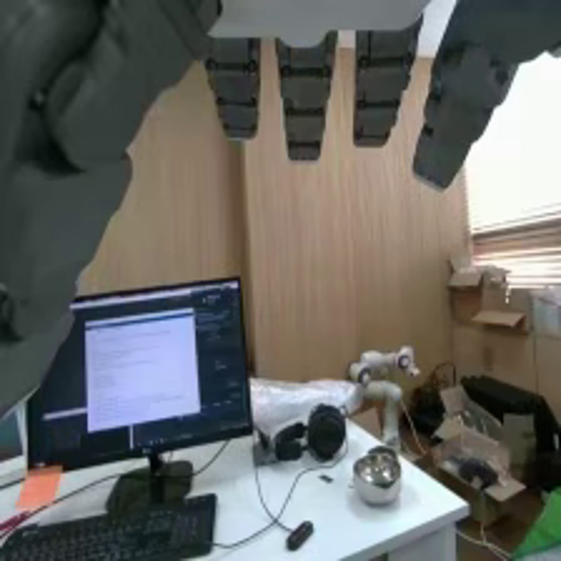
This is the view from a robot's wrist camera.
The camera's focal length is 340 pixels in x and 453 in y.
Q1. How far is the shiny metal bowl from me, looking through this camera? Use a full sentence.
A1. From the look of it, the shiny metal bowl is 76.6 cm from the camera.

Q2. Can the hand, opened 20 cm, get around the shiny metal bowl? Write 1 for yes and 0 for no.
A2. 1

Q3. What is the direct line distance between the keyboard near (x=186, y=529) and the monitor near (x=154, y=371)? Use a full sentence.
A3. A straight line from the keyboard near (x=186, y=529) to the monitor near (x=154, y=371) would be 30.6 cm long.

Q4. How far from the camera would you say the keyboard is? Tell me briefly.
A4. The keyboard is at a depth of 70.6 cm.

